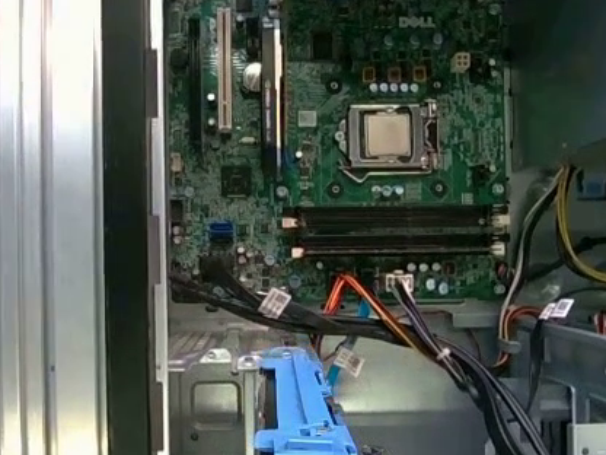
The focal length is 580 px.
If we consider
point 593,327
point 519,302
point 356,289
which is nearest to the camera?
point 356,289

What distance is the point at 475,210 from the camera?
42.2 cm

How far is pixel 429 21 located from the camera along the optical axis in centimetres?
43.1

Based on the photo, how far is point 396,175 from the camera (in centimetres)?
42.3

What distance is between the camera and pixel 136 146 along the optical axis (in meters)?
0.26

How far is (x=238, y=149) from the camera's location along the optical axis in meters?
0.41

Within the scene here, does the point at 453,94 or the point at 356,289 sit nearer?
the point at 356,289

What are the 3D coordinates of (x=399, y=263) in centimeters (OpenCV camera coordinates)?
(6.9, 2.6, 41.7)

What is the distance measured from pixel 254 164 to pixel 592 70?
217 mm

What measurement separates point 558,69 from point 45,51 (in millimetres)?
358

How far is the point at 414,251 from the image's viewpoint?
414 millimetres

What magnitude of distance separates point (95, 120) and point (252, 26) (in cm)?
13.5

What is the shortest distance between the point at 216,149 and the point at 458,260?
0.629 feet

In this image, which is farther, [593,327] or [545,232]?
[545,232]

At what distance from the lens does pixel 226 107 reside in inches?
15.95

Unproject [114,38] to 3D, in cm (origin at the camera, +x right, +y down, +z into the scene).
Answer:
(-8.5, -8.5, 25.7)

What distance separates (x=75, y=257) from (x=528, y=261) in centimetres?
33.3

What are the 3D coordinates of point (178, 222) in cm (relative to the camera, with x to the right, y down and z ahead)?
(-8.8, -0.3, 40.3)

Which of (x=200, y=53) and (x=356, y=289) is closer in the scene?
(x=356, y=289)

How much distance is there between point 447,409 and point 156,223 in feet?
0.94

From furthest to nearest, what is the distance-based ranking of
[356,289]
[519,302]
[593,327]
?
[519,302], [593,327], [356,289]

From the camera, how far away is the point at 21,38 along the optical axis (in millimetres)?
426

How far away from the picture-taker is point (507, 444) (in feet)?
1.04
